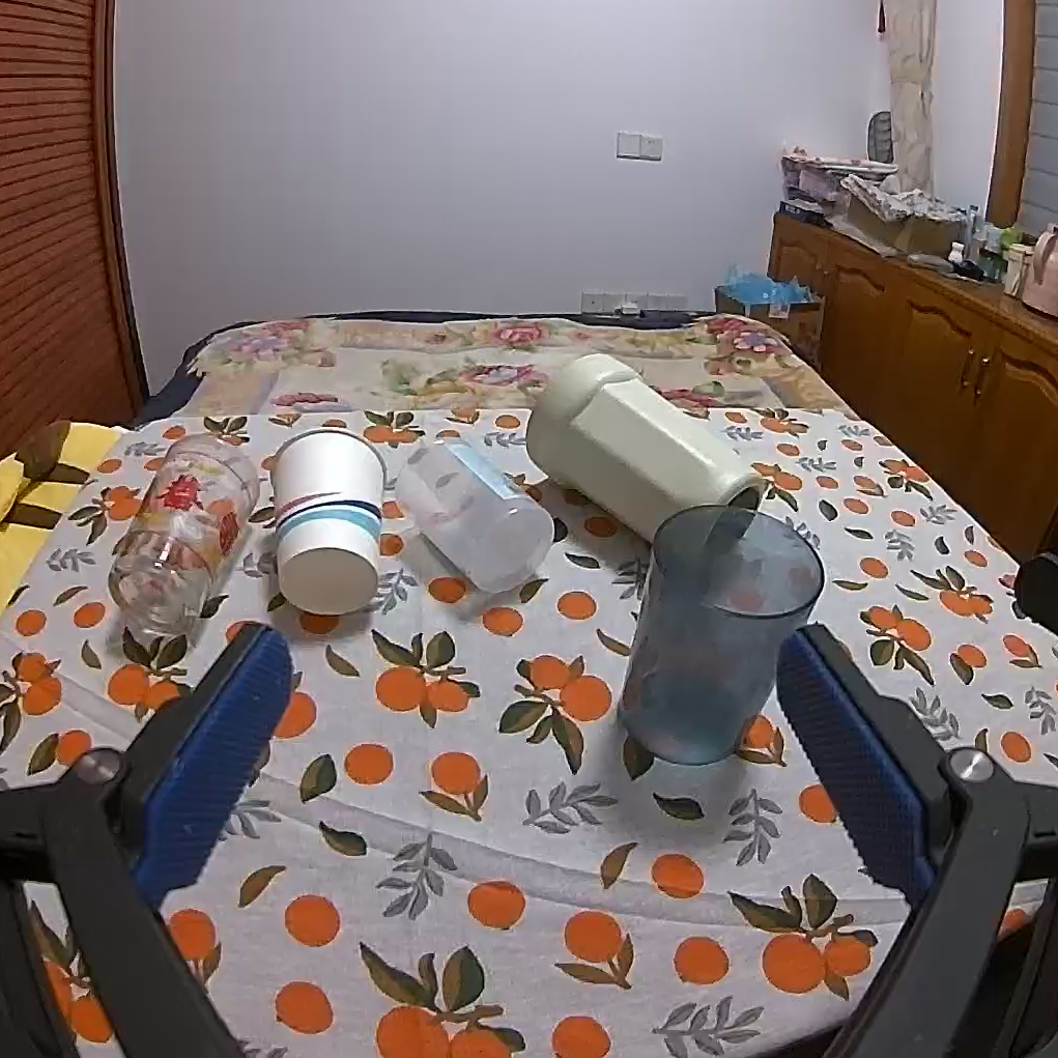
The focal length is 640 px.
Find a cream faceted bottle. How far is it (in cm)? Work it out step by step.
Pixel: (635, 446)
Edge pixels: (600, 508), (675, 407)
Size in pixels = sqrt((675 - 600)**2 + (508 - 407)**2) = 126 px
Actual size ~ 7.6 cm
Distance = focal length * actual size / size in pixels = 640 * 7.6 / 126 = 38.6 cm
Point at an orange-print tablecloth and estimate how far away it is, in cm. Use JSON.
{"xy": [459, 803], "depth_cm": 23.0}
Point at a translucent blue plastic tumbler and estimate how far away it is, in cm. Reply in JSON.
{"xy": [715, 639], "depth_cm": 20.8}
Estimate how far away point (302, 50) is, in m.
1.728
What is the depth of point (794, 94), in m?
2.071
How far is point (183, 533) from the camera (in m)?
0.285
